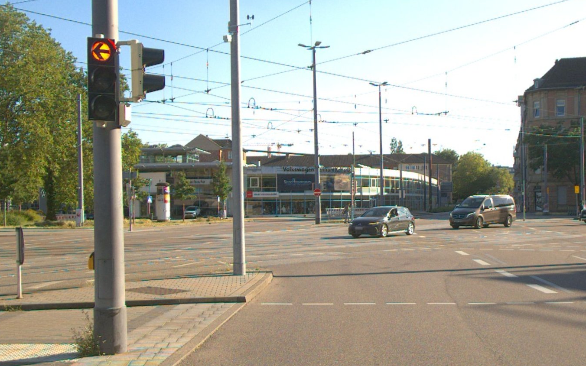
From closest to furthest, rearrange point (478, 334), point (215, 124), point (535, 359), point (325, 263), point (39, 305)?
point (535, 359), point (478, 334), point (39, 305), point (325, 263), point (215, 124)

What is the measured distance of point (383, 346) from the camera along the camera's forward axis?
25.8 ft

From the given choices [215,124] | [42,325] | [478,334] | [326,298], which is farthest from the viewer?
[215,124]

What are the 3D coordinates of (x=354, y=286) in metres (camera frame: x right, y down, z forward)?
(1.24, 1.97, 13.92)

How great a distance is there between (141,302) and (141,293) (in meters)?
0.88

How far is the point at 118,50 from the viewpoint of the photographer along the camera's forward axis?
7305 mm

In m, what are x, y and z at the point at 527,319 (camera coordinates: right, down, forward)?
(3.34, 1.85, 9.73)

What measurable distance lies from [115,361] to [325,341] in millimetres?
2375

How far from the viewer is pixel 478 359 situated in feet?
23.7

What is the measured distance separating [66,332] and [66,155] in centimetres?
6668

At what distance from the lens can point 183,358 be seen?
23.6 feet

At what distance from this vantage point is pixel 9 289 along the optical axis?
14.1 metres

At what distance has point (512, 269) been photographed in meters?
17.5

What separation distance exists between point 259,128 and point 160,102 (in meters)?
9.15

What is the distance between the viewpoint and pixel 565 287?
13643 mm

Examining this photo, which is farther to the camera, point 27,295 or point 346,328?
point 27,295

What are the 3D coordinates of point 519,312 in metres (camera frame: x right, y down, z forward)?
(3.47, 1.89, 10.48)

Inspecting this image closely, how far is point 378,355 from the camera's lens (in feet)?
23.9

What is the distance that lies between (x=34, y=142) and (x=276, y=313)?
58204 mm

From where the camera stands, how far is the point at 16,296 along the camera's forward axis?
12.2 metres

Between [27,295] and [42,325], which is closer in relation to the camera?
[42,325]

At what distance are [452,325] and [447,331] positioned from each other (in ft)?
1.32

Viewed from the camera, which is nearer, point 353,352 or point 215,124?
point 353,352
